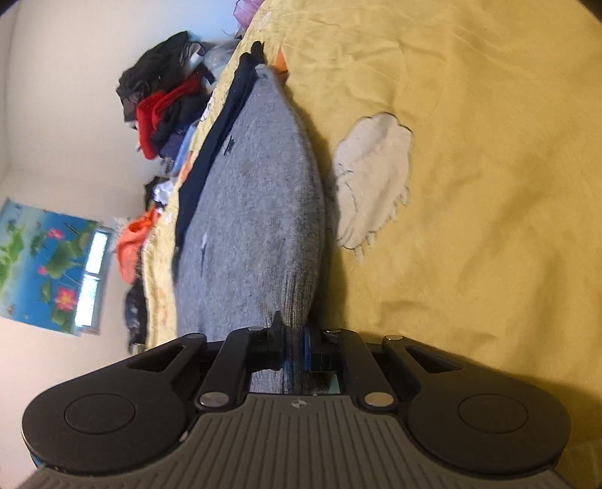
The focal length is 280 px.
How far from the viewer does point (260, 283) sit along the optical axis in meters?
0.184

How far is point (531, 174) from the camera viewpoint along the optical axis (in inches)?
2.60

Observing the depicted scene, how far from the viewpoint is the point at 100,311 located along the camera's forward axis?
199.3 centimetres

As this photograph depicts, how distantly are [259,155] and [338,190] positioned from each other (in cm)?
13.3

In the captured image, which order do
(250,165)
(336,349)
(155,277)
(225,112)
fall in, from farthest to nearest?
(155,277) → (225,112) → (250,165) → (336,349)

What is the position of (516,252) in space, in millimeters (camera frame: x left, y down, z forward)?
(-71, 0, 70)

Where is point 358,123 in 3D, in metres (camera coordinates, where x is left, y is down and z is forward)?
(-0.034, -0.074, 0.144)

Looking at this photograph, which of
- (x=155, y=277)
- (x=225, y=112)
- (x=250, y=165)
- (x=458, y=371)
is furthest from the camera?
(x=155, y=277)

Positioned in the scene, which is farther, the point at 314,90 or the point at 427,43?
the point at 314,90

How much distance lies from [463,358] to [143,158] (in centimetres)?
308.6

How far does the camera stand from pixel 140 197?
2787 mm

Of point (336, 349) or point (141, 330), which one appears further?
point (141, 330)

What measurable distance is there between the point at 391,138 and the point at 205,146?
45.6cm

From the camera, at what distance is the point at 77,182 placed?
2.385 metres

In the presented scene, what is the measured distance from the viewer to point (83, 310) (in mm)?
1892

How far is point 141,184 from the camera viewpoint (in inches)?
107.49

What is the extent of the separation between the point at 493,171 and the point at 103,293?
2.749m

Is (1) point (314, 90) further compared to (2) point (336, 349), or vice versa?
(1) point (314, 90)

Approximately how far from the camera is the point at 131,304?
1.167 meters

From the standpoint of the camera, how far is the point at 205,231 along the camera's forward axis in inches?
15.05

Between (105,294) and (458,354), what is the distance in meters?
2.726

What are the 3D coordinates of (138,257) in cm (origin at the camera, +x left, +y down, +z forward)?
(68.2, 1.8, 106.3)

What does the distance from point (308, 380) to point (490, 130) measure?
0.129 m
